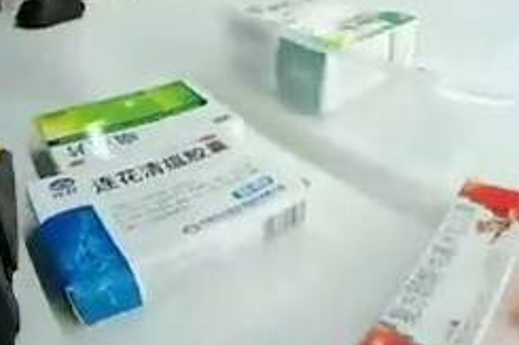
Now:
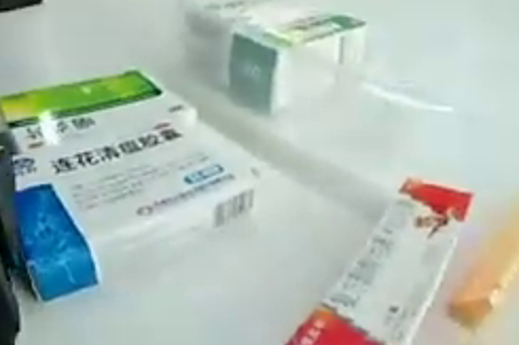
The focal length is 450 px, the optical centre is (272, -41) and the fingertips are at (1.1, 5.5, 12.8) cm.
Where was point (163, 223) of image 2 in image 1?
[211, 241]
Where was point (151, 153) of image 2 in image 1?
[197, 167]
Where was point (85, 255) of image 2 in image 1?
[128, 277]
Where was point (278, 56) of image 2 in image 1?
[325, 58]
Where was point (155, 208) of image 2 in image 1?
[202, 226]
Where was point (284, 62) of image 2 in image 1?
[332, 64]
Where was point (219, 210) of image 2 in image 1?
[269, 224]
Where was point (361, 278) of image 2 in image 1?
[420, 291]
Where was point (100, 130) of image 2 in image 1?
[143, 145]
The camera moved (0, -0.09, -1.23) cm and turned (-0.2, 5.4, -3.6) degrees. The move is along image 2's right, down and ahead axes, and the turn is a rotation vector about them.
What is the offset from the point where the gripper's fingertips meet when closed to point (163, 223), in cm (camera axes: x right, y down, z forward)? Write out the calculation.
Match in image 1: (211, 241)
Lens distortion: too large to triangulate
Depth ≈ 17.6 cm
Right of the camera ≈ -5.0 cm
Down from the camera ≈ 12.1 cm
From the fingertips = (right, down, depth) - fingertips = (-5.0, 12.1, 17.6) - (1.1, 5.5, 12.8) = (-6.1, 6.6, 4.8) cm
If I closed now, would that point be between the fingertips? no
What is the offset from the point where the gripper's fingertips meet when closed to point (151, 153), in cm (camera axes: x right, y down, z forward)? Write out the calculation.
Match in image 1: (197, 167)
Lens distortion: too large to triangulate
Depth ≈ 22.6 cm
Right of the camera ≈ -6.7 cm
Down from the camera ≈ 10.8 cm
From the fingertips = (right, down, depth) - fingertips = (-6.7, 10.8, 22.6) - (1.1, 5.5, 12.8) = (-7.8, 5.3, 9.8) cm
If I closed now, would that point be between the fingertips? no
